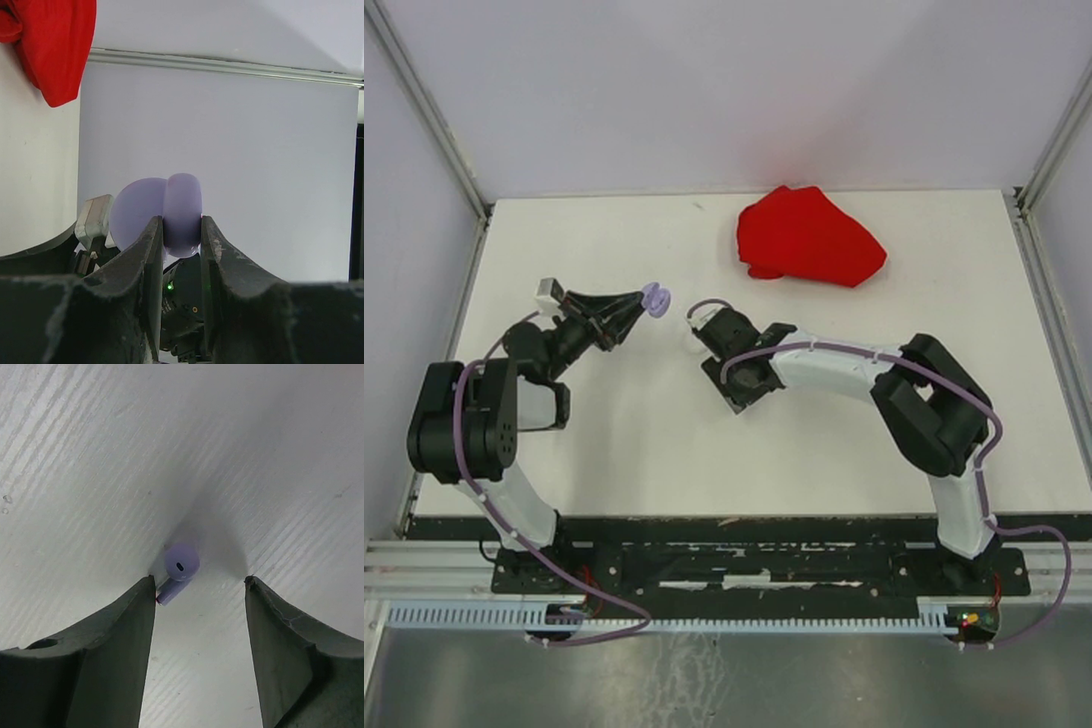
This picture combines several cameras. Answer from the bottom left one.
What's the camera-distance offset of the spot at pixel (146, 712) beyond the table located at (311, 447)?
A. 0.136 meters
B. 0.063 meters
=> B
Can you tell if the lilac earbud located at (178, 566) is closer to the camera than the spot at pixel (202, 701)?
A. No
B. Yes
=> B
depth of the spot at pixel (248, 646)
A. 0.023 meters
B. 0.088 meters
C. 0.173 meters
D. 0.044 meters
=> C
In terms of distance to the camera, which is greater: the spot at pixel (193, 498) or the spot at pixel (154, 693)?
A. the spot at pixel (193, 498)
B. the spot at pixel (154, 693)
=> B
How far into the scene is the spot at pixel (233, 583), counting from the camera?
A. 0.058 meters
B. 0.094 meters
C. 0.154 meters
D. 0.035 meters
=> C
